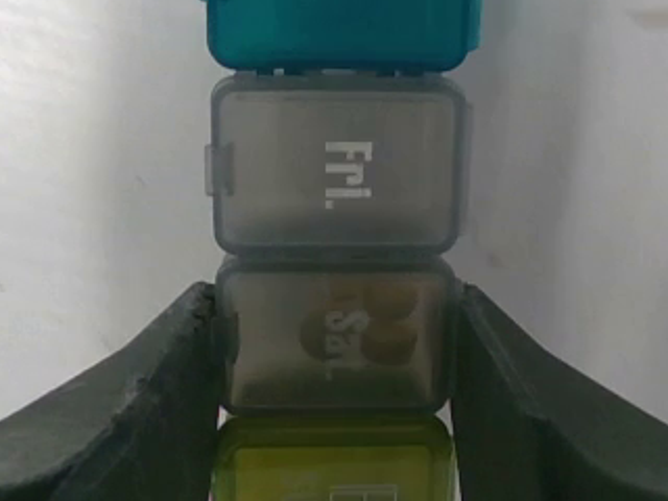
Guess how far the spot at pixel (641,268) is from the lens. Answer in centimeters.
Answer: 16.4 cm
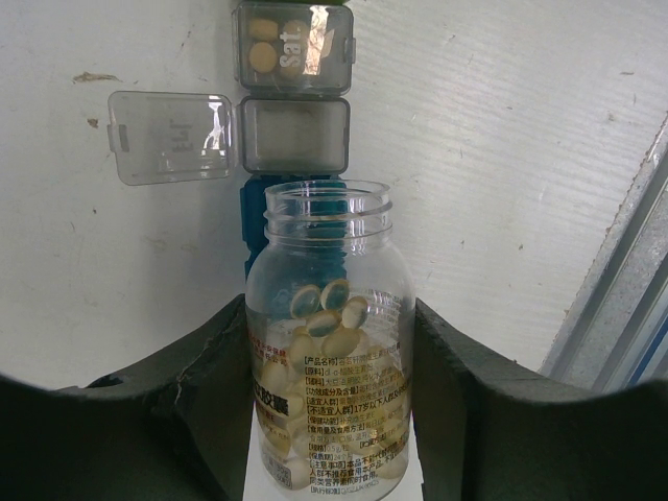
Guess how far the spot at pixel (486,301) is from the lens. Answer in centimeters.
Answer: 20.1 cm
